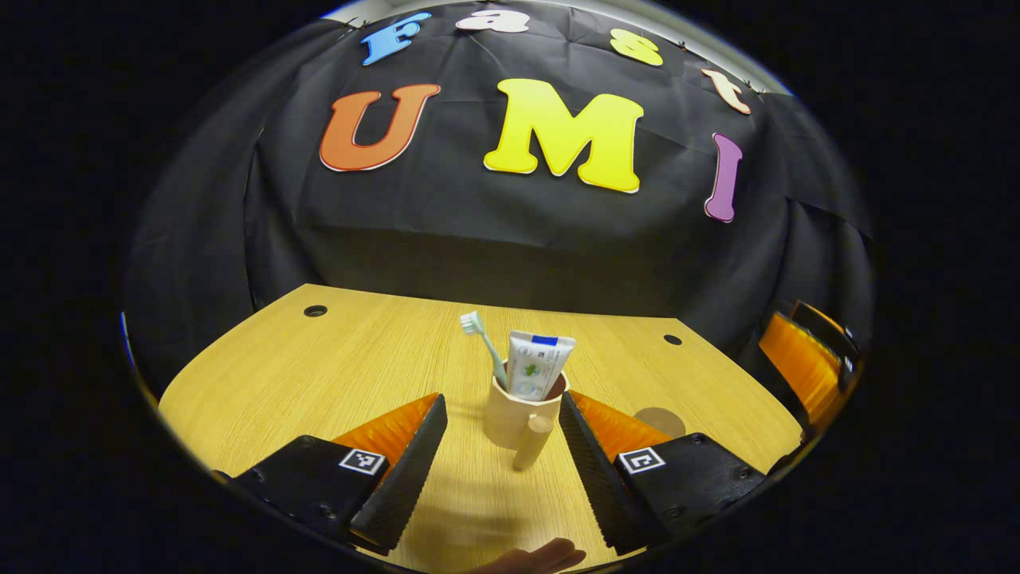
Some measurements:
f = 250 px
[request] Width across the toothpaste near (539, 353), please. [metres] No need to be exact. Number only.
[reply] 0.04
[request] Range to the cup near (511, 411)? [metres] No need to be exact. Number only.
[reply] 0.19
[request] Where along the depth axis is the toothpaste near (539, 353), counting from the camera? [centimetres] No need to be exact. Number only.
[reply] 17
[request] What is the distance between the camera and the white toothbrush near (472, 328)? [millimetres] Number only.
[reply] 181
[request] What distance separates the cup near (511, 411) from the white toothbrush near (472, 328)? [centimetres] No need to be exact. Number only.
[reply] 9
